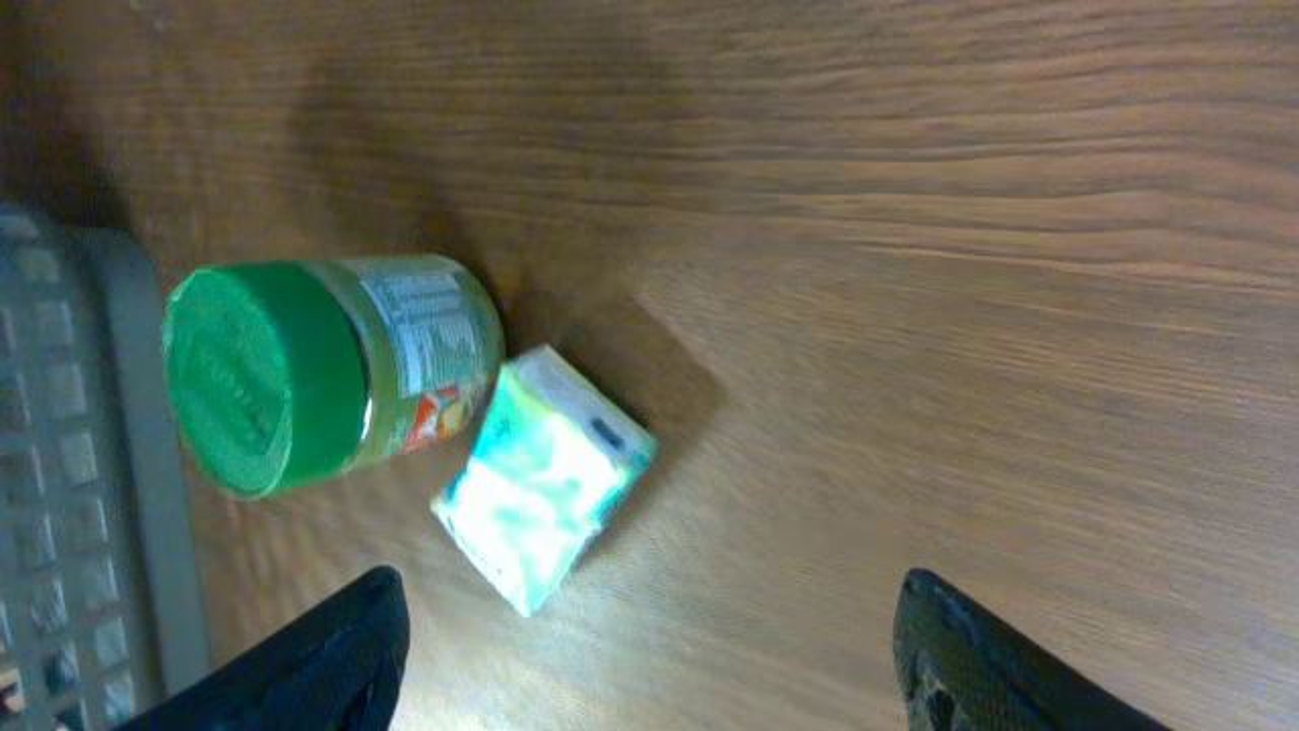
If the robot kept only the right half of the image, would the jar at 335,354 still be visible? No
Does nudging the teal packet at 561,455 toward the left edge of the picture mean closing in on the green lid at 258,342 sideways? Yes
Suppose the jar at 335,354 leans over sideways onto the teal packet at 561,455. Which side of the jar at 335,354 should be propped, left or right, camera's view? Right
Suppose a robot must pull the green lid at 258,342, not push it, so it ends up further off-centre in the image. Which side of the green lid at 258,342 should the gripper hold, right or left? Left
